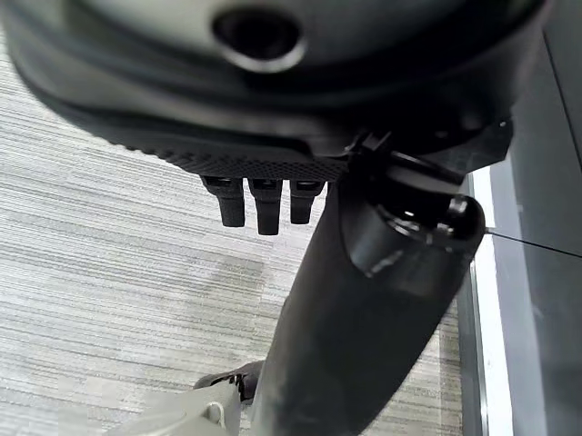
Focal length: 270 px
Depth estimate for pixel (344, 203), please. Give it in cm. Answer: 7.2
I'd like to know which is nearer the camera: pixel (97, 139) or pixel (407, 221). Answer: pixel (407, 221)
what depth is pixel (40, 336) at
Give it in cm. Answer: 51.2
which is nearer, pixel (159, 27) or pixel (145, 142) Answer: pixel (159, 27)
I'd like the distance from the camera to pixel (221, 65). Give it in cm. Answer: 4.7
